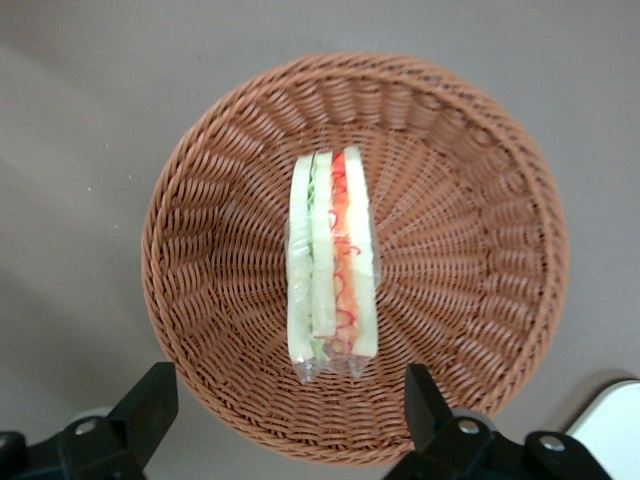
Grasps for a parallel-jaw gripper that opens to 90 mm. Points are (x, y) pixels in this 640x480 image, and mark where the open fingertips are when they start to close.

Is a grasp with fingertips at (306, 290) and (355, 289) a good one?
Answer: No

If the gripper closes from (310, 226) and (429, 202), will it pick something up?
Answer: No

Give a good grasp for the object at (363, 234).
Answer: [[270, 294], [397, 274]]

